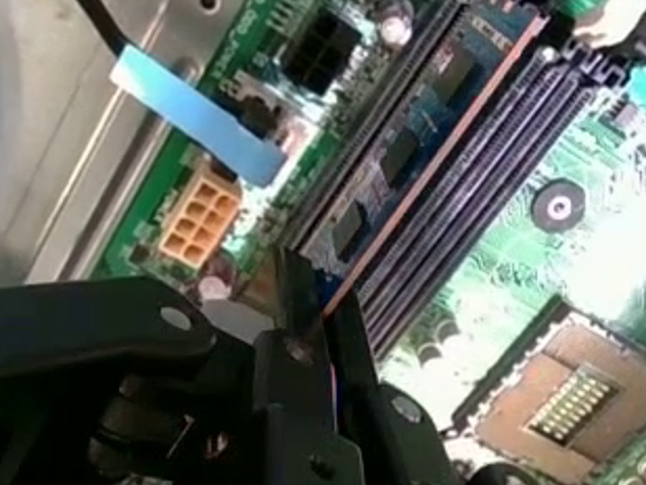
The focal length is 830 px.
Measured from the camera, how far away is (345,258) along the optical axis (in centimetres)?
17.9

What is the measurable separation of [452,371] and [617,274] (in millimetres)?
44

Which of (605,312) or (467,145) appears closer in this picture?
(467,145)

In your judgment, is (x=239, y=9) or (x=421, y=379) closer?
(x=239, y=9)

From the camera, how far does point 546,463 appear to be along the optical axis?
213 millimetres

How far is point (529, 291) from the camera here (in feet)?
0.641

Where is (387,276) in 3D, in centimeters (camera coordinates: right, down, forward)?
(1.4, 0.8, 18.5)

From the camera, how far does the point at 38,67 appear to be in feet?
0.591

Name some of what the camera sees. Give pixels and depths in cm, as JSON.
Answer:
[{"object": "ram", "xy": [431, 120], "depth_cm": 17.1}]

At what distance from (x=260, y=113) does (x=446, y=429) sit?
0.314 feet

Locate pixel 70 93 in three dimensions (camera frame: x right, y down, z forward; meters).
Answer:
(-0.056, -0.033, 0.183)

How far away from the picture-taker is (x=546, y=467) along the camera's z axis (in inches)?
8.42

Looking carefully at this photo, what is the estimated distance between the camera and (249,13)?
166mm

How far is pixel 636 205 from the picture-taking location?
0.619ft

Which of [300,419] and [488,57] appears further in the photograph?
[488,57]

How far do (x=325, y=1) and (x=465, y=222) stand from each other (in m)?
0.054

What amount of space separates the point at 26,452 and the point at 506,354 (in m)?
0.134

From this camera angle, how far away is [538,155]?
17.6 cm
